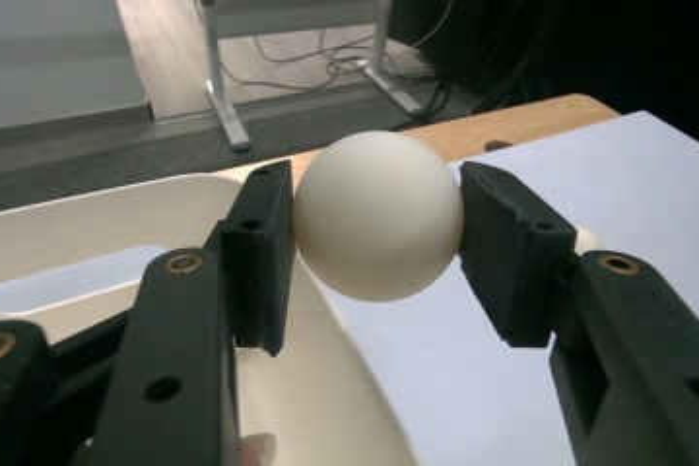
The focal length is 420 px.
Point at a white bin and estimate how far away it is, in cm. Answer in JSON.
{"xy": [55, 241], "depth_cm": 19.3}
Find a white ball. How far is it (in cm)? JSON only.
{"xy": [377, 214], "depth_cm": 10.1}
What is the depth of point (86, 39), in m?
1.491
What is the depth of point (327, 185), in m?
0.107
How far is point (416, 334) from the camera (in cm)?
31.8
